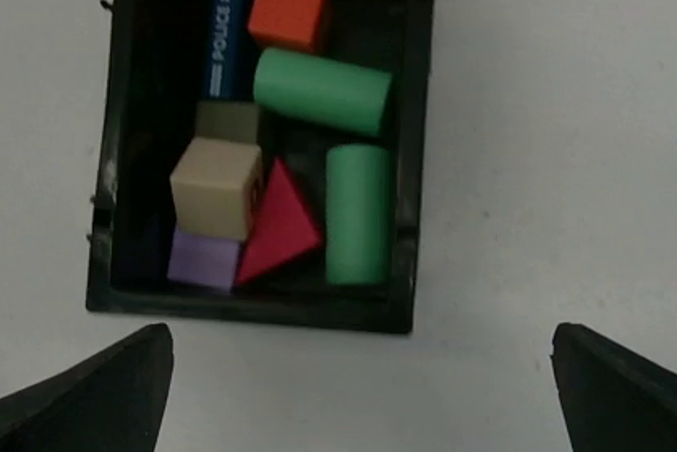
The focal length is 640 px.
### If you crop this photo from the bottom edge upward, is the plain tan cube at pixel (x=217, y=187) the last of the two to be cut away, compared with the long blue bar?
no

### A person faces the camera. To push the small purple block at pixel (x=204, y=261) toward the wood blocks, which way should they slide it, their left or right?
left

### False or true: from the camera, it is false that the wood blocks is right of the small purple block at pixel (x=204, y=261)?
false

